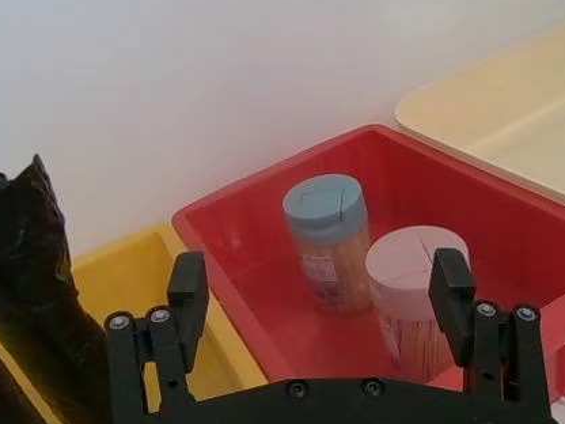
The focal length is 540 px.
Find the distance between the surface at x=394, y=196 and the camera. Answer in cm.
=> Somewhere near 45.8 centimeters.
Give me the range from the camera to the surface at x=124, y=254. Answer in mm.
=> The camera is 409 millimeters from the surface at x=124, y=254.
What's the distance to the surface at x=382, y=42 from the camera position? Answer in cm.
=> Roughly 49.3 centimeters from the viewpoint.
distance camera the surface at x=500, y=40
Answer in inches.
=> Around 21.9 inches.
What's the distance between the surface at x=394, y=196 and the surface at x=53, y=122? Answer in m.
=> Somewhere around 0.273 meters.
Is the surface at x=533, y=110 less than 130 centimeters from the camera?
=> Yep.
